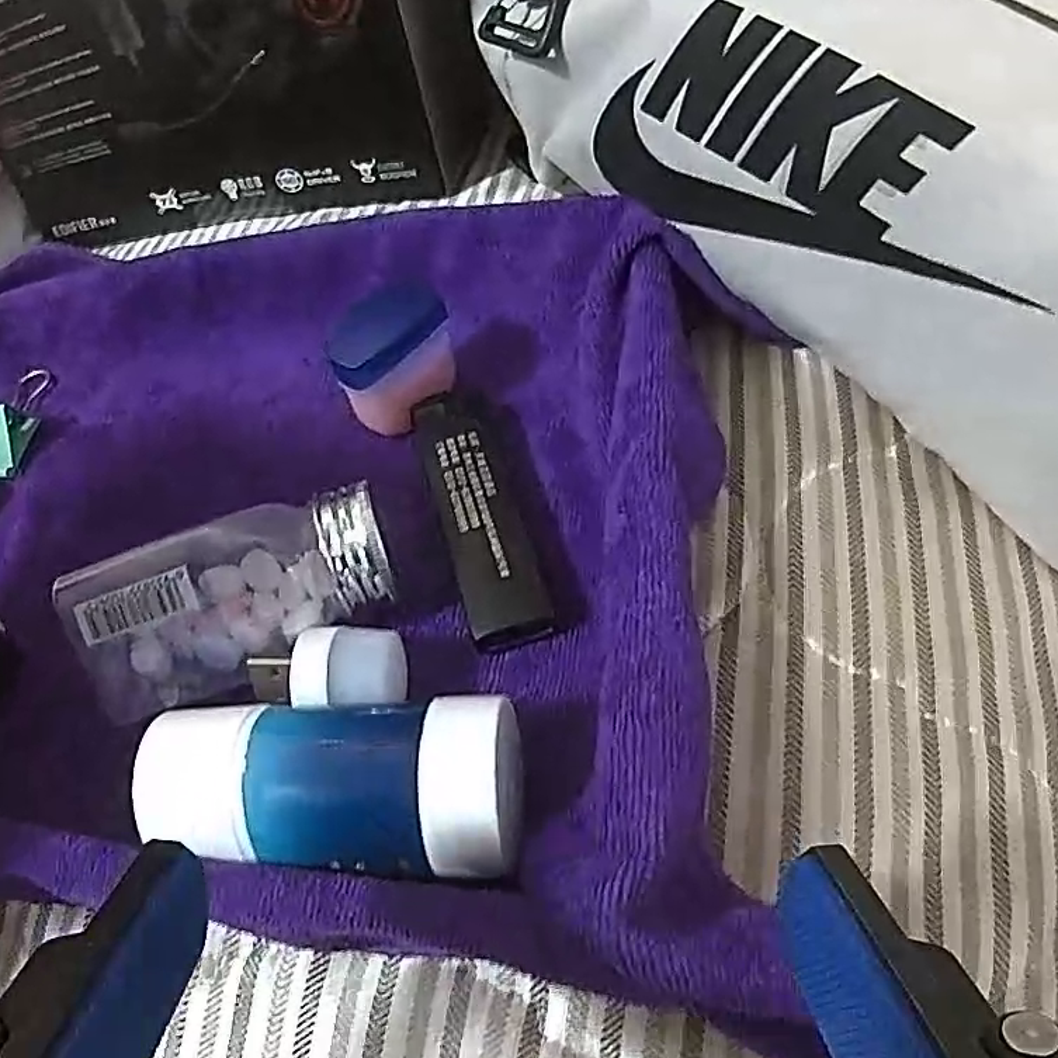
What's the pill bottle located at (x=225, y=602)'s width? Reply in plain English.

For the pill bottle located at (x=225, y=602), the width is 3.4 centimeters.

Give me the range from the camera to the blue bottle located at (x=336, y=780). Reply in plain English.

The distance between the lens and the blue bottle located at (x=336, y=780) is 15.7 centimeters.

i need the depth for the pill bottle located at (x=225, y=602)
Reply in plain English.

The distance between the camera and the pill bottle located at (x=225, y=602) comes out to 19.0 centimeters.

